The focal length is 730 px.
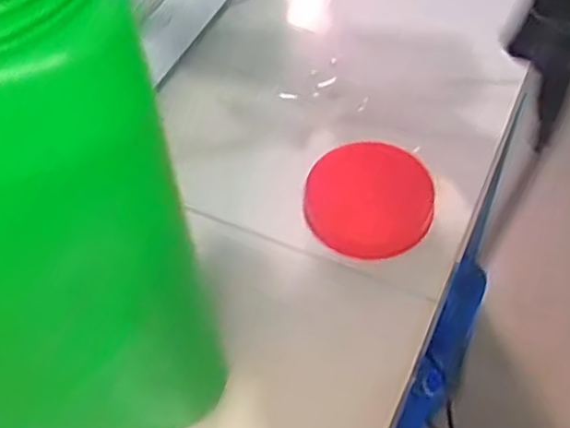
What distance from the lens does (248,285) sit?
0.671 metres

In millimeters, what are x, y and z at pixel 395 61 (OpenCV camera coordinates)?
(125, -173, 822)

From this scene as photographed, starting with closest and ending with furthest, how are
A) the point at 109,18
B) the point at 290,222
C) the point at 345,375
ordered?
the point at 109,18
the point at 345,375
the point at 290,222

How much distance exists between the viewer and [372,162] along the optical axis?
70.6 centimetres

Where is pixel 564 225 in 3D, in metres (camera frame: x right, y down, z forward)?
(0.481, 0.019, 1.259)

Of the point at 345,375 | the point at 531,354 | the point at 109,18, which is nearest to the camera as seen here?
the point at 109,18

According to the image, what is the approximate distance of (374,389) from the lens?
60.4 centimetres

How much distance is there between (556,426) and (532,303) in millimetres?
246

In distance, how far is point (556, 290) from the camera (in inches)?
52.18

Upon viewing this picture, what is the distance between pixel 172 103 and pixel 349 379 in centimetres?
34.7

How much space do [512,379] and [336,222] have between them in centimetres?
85.2

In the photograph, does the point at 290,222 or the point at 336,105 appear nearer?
the point at 290,222

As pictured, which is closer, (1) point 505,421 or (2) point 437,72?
(2) point 437,72

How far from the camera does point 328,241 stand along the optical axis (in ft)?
2.224

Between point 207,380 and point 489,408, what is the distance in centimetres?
98.9

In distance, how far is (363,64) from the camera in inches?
32.54

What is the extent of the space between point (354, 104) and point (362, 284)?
8.91 inches

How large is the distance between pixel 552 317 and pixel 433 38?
0.722 meters

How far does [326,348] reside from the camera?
24.78 inches

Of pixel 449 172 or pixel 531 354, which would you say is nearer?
pixel 449 172

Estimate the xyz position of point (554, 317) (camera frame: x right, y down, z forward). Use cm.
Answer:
(49.4, 18.9, 135.1)

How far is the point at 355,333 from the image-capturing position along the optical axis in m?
0.634

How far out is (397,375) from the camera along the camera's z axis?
1.990ft
